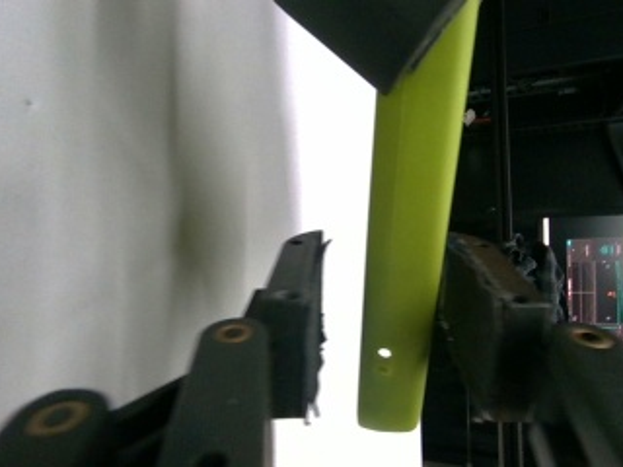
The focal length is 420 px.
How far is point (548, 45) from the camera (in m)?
1.194
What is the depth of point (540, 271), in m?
1.099
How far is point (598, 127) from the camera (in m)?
1.456
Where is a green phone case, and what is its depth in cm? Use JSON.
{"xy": [421, 109], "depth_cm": 7.9}
